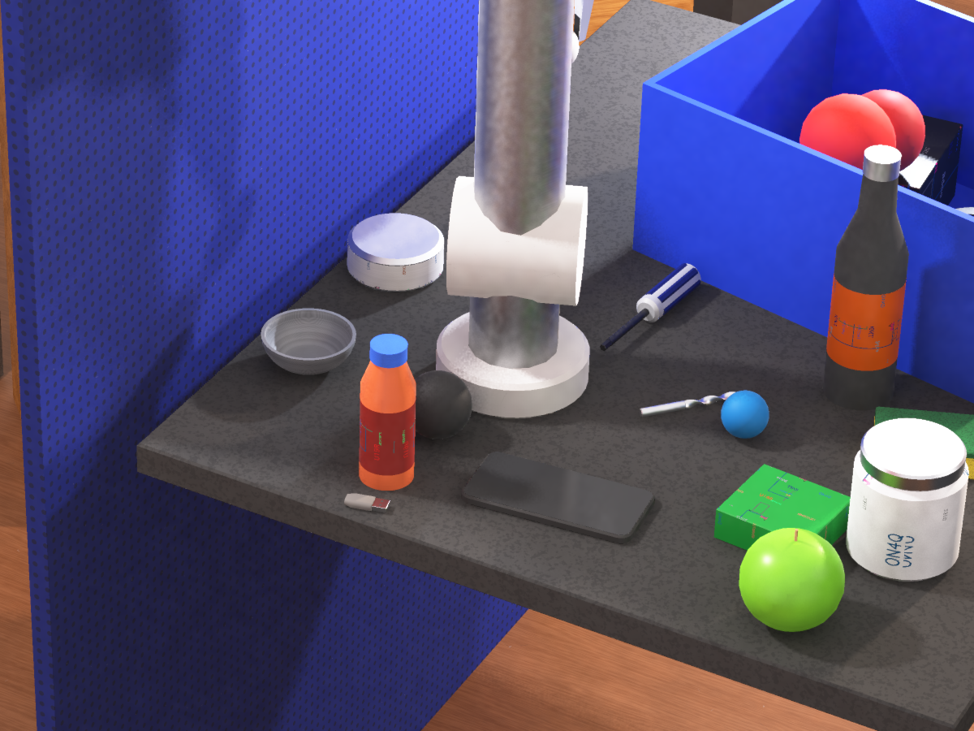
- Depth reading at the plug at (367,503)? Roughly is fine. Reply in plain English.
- I'd estimate 2.9 m.
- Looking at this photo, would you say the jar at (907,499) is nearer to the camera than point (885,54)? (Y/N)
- Y
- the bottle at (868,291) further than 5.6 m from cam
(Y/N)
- N
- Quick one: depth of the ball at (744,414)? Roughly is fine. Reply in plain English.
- Roughly 3.0 m.
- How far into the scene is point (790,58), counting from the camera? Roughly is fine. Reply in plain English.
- 3.3 m from the camera.
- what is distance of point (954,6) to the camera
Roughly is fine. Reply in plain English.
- I'd estimate 5.4 m.
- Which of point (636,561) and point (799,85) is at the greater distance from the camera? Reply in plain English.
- Point (799,85), I'd say.
